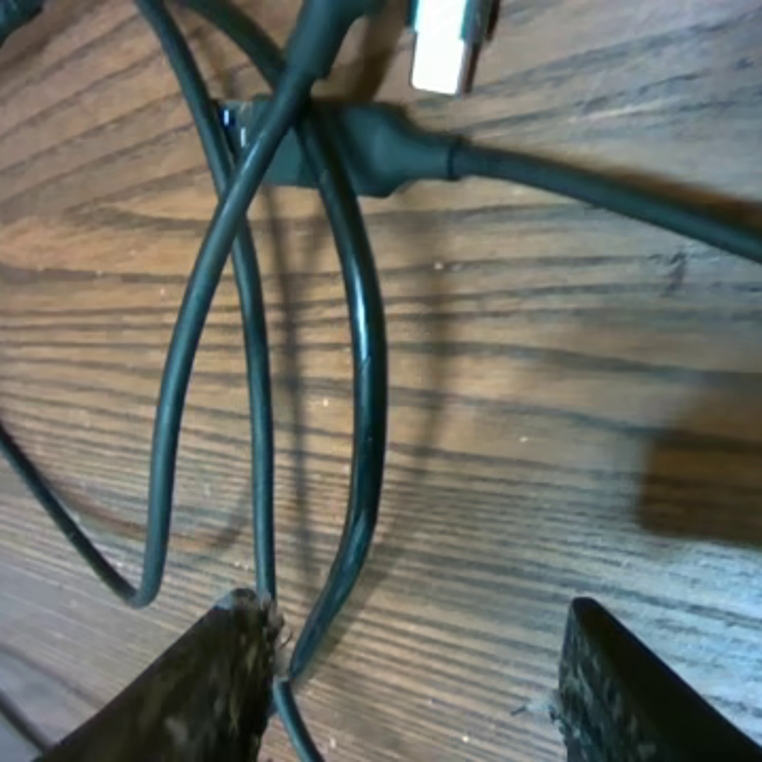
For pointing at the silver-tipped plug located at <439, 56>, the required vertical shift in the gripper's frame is up.
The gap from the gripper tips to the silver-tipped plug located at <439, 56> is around 81mm.
